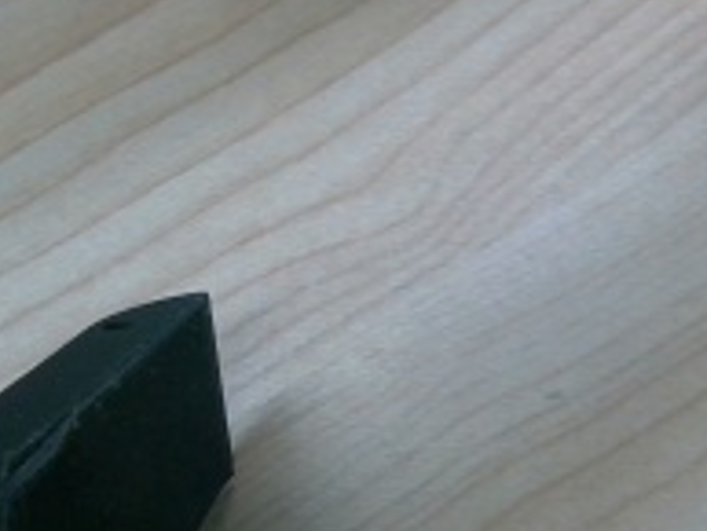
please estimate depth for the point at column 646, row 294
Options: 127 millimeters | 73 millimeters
127 millimeters
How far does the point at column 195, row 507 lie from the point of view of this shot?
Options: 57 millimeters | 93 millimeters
93 millimeters
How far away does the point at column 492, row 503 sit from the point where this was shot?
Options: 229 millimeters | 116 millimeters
116 millimeters
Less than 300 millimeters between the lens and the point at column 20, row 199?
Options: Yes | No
Yes
